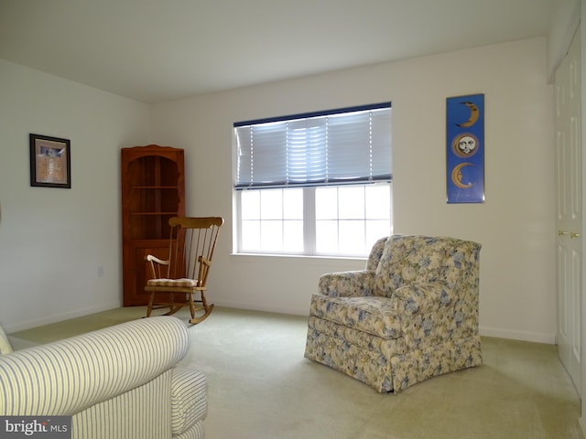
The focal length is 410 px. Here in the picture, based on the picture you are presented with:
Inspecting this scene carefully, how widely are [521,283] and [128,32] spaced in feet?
12.2

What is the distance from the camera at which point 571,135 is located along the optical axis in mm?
2480

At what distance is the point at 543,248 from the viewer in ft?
10.7

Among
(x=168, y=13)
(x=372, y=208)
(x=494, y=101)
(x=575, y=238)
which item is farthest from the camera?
(x=372, y=208)

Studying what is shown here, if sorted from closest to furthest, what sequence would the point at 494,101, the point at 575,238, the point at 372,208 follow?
the point at 575,238 < the point at 494,101 < the point at 372,208

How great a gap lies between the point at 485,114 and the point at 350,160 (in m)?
1.27

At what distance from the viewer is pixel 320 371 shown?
2652 mm

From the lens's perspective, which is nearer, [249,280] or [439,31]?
[439,31]

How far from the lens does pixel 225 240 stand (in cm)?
471

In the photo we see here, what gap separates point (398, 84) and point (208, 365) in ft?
9.60

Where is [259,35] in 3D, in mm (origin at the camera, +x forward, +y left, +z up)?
(3252, 265, 1464)

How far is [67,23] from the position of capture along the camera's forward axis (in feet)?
9.95

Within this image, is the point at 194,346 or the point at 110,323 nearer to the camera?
the point at 194,346

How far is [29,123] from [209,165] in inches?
70.7

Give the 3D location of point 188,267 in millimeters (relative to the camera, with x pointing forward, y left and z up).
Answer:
(4926, 1260, -578)

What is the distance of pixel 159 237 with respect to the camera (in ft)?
16.8

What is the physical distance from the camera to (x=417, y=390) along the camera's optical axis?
92.0 inches

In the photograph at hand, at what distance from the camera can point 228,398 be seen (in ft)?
7.55

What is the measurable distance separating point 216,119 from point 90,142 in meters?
1.39

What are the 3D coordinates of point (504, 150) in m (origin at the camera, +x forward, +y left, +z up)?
(3.41, -1.75, 0.57)

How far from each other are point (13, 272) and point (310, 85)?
11.0 ft

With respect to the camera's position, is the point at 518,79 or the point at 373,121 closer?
the point at 518,79

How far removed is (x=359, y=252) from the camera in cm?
414
